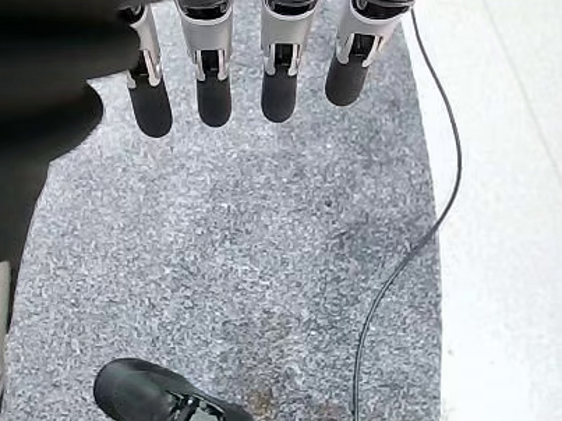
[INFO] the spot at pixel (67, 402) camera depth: 20 inches
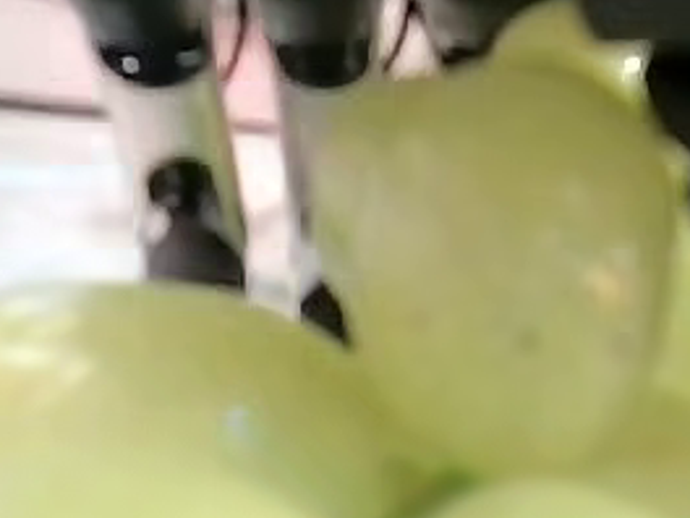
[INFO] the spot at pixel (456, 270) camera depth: 3 inches
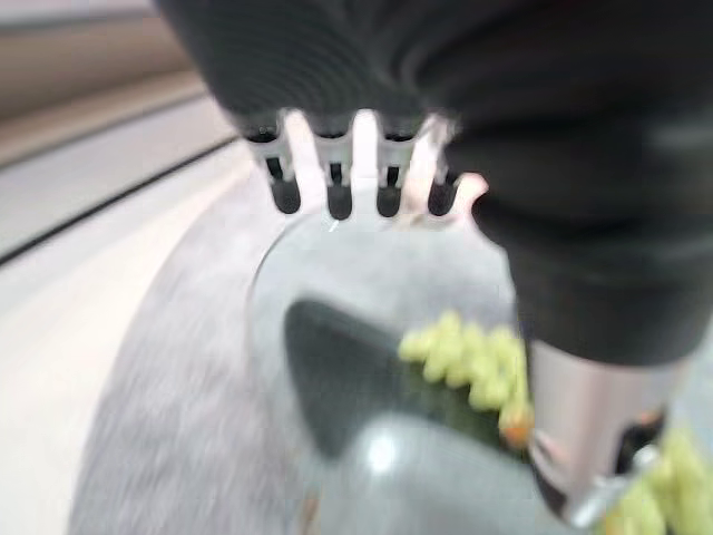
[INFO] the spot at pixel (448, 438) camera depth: 12 inches
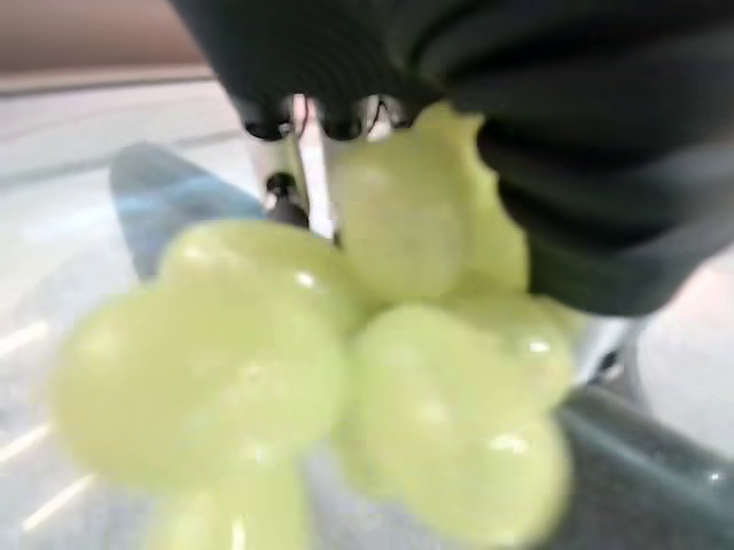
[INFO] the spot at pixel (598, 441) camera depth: 5 inches
